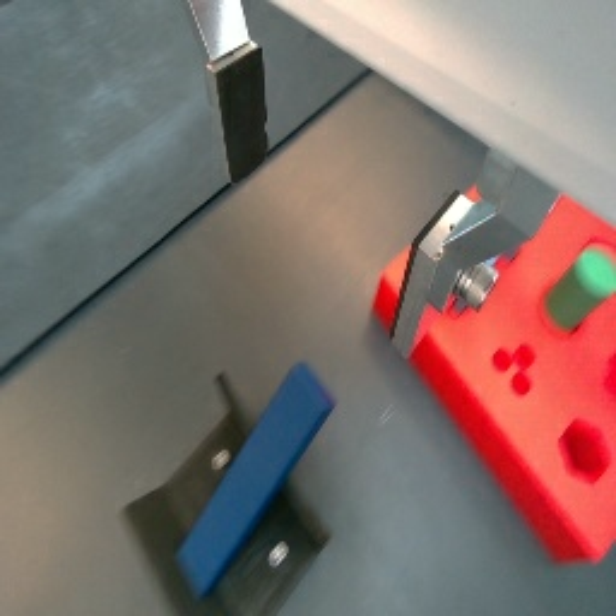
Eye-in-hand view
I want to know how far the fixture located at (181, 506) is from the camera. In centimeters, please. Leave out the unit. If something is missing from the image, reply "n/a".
31.3
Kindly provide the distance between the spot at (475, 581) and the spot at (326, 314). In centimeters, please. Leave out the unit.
21.8
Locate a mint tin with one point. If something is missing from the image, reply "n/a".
n/a
